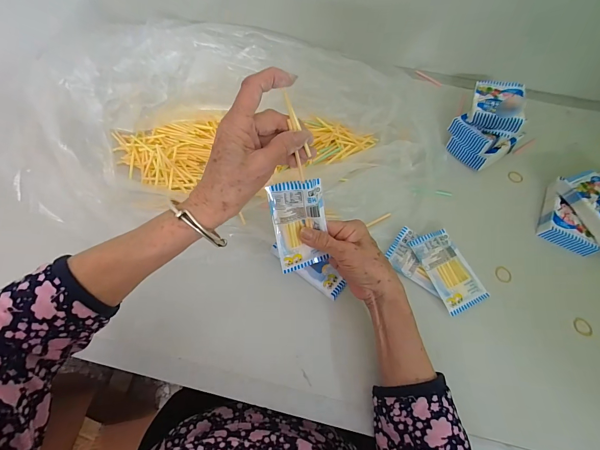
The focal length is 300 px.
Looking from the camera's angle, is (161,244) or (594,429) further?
(594,429)

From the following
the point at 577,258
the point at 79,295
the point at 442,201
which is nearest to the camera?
the point at 79,295

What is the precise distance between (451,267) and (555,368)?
183mm

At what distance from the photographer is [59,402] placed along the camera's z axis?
517mm

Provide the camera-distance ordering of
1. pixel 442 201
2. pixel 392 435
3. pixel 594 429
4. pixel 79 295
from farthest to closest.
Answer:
pixel 442 201 → pixel 594 429 → pixel 392 435 → pixel 79 295

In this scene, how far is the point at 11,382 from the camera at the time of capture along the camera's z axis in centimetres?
21.4

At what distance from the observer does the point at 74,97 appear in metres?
0.356

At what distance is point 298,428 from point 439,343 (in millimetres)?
211

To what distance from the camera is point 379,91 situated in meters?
0.512

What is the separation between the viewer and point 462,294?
1.262 feet

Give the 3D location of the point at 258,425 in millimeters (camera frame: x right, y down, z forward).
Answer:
(-48, 231, 349)

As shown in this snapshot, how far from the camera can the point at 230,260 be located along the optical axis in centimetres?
40.9

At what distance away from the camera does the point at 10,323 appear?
22.2 centimetres

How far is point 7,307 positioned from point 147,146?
0.975 ft

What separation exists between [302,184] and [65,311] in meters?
0.233

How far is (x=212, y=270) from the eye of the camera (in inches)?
15.76

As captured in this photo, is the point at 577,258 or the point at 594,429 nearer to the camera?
the point at 594,429

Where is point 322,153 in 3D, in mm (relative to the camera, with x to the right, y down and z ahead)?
(36, -113, 479)

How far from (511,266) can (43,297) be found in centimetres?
55.5

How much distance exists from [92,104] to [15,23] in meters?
0.299

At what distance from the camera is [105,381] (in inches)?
30.84

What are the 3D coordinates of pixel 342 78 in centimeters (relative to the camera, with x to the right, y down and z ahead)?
(7.4, -25.6, 53.0)
